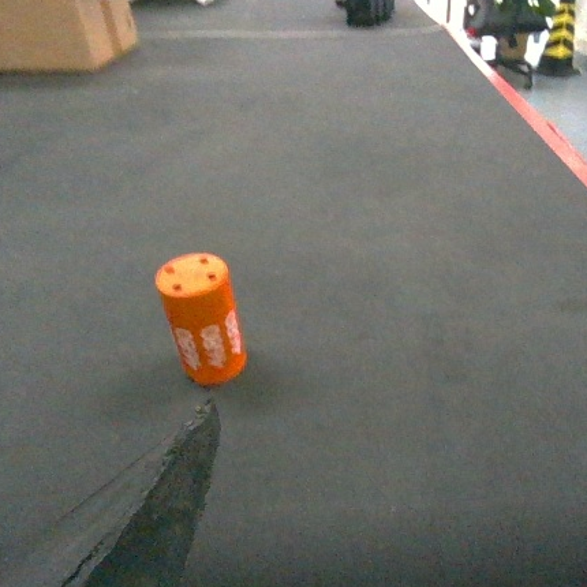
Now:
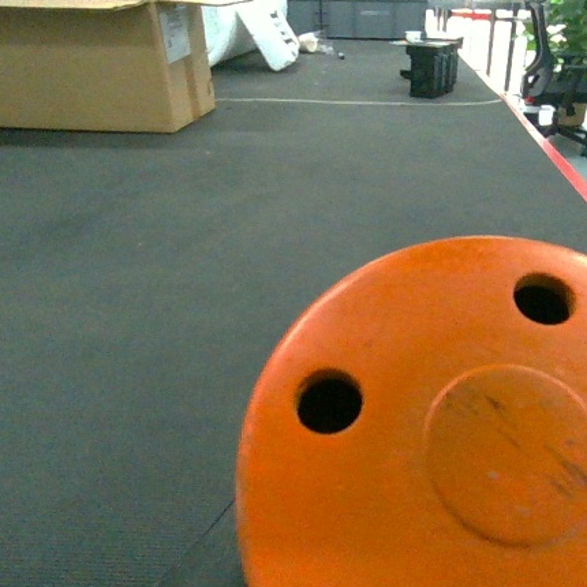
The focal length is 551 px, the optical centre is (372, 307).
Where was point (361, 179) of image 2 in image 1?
[299, 110]
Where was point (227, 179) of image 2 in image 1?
[156, 116]
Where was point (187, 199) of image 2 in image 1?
[114, 139]
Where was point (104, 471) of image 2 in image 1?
[44, 412]
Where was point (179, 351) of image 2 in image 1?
[116, 290]
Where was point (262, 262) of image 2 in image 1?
[200, 198]
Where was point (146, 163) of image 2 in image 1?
[66, 103]
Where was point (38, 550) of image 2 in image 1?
out of view
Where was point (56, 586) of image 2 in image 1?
[2, 526]
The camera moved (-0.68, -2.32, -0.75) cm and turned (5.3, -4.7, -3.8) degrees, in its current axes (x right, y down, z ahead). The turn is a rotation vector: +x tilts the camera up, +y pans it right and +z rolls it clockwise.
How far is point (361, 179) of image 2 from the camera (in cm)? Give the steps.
Match in image 1: (299, 110)
Lens distortion: small
Without the rotation = (299, 110) rotated by (-5.3, 4.7, 3.8) degrees = (357, 164)
Parallax in y = 164 - 179 = -15 px
Pixels from centre = 164 - 307 = -143 px
Depth = (focal length * move down - pixels from centre * move ahead) / parallax = (551 * (-2.32) - (-143) * (-0.75)) / (-15) = (-1278.32 - 107.25) / (-15) = -1385.57 / (-15) = 92.4 cm
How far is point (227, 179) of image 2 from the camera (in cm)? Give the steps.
Match in image 1: (156, 116)
Lens distortion: small
Without the rotation = (156, 116) rotated by (-5.3, 4.7, 3.8) degrees = (222, 164)
Parallax in y = 164 - 179 = -15 px
Pixels from centre = 164 - 307 = -143 px
Depth = (focal length * move down - pixels from centre * move ahead) / parallax = (551 * (-2.32) - (-143) * (-0.75)) / (-15) = (-1278.32 - 107.25) / (-15) = -1385.57 / (-15) = 92.4 cm
